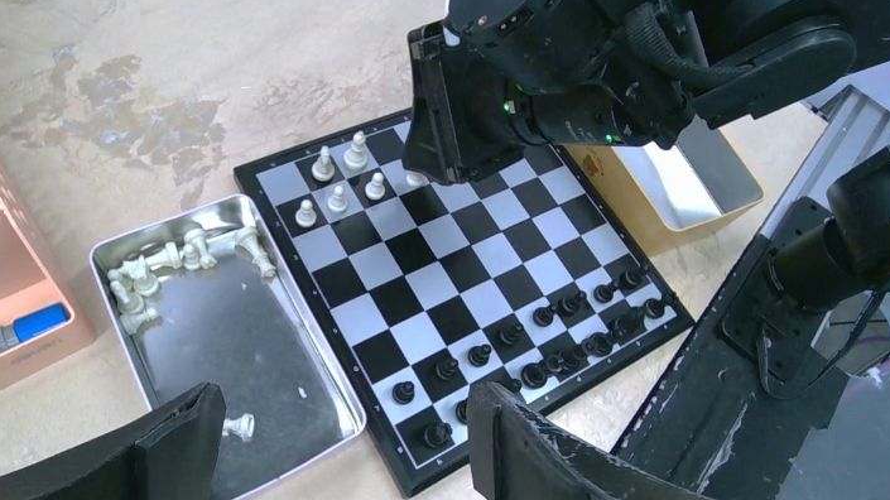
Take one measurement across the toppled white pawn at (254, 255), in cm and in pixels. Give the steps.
Actual span ≈ 4.2 cm
Endpoints: (241, 229), (266, 278)
Span in pixels = √((266 - 241)² + (278 - 229)²) = 55 px
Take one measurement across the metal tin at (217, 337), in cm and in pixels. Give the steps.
Actual span ≈ 19.4 cm
Endpoints: (156, 222), (290, 472)
Span in pixels = √((290 - 156)² + (472 - 222)²) = 284 px
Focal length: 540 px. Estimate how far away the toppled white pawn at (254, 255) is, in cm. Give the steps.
Depth = focal length × actual span / span in pixels = 540 × 4.2 / 55 = 41.2 cm
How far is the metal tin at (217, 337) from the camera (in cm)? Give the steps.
Depth = focal length × actual span / span in pixels = 540 × 19.4 / 284 = 36.9 cm
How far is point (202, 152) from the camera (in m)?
0.452
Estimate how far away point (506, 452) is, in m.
0.117
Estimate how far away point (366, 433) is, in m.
0.383
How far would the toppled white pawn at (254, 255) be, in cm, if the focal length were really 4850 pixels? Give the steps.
Depth = focal length × actual span / span in pixels = 4850 × 4.2 / 55 = 370.4 cm
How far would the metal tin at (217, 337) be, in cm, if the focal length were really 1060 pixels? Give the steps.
Depth = focal length × actual span / span in pixels = 1060 × 19.4 / 284 = 72.4 cm
